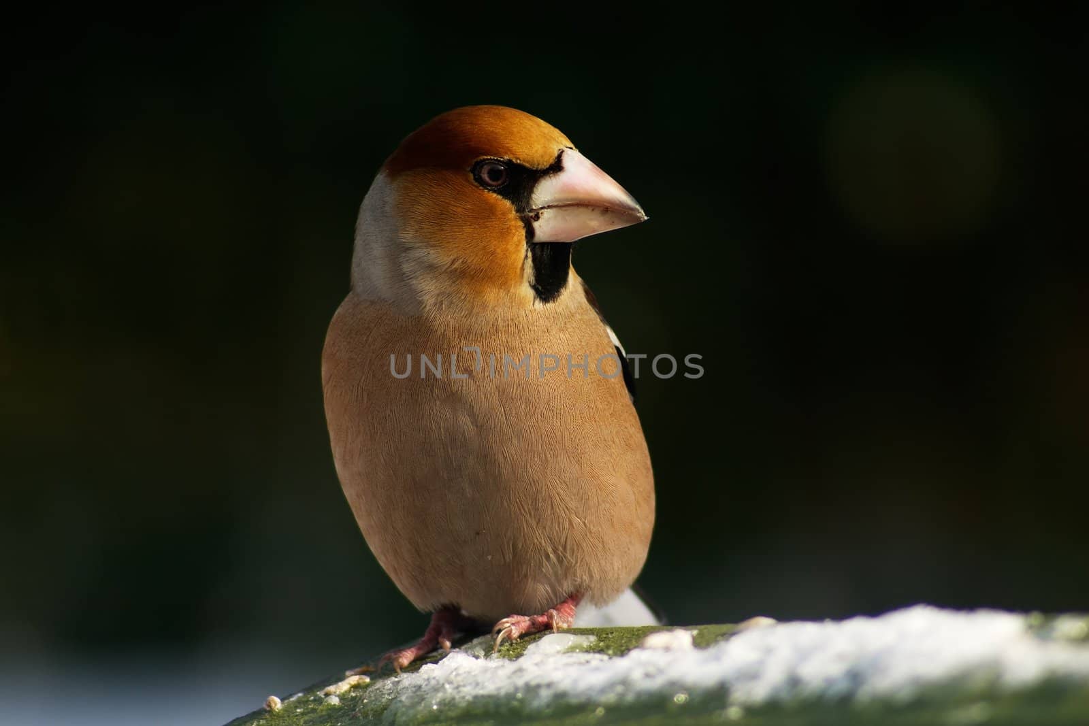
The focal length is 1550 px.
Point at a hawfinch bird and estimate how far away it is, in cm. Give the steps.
Pixel: (488, 384)
Opposite edges: (466, 110), (506, 637)
Size in the image = sqrt((506 - 466)**2 + (637 - 110)**2) = 529 px
True size ~ 11.5 cm
Distance from the camera = focal length * true size / size in the image = 1550 * 11.5 / 529 = 33.7 cm
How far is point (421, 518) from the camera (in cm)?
33.0
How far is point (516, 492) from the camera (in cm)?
32.7
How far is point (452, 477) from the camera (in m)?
0.326
